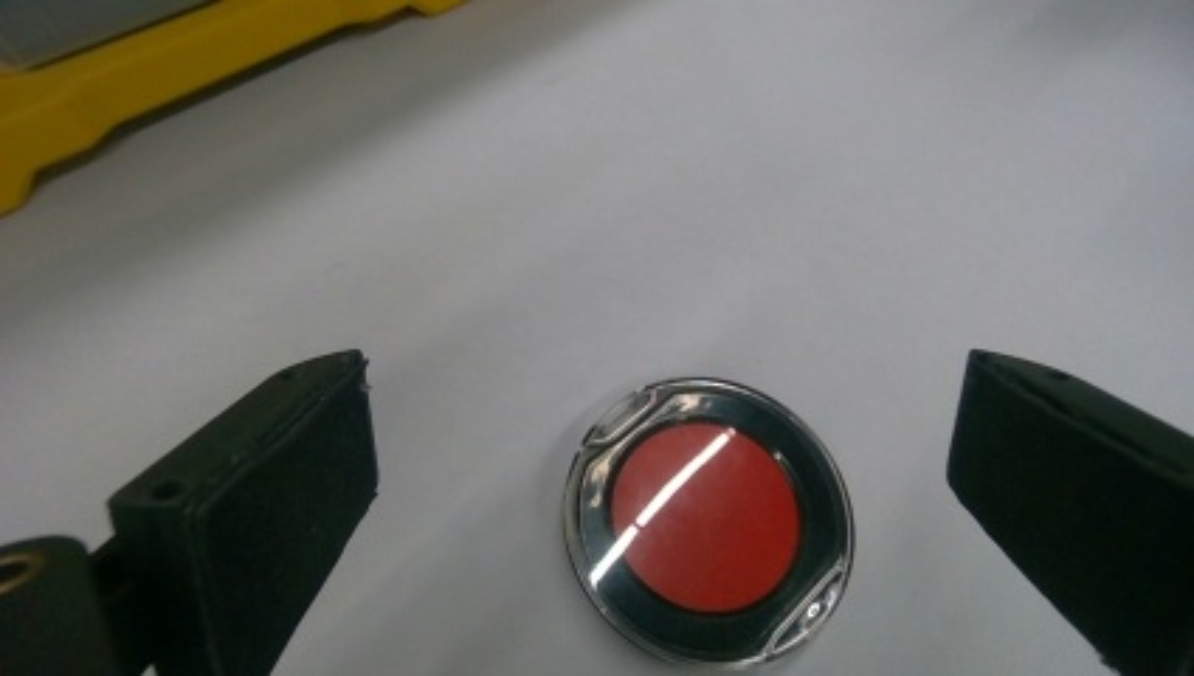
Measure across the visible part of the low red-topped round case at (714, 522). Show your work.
Physical size ≈ 6.2 cm
Edges: (567, 522), (851, 522)
Size in the image = 851 - 567 = 284 px
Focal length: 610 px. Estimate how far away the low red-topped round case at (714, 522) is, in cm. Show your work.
Distance = focal length × physical size / size in the image = 610 × 6.2 / 284 = 13.3 cm
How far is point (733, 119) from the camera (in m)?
0.209
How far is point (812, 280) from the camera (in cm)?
17.4
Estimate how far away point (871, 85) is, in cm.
22.2
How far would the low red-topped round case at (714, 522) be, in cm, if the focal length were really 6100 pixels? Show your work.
Distance = focal length × physical size / size in the image = 6100 × 6.2 / 284 = 133.2 cm
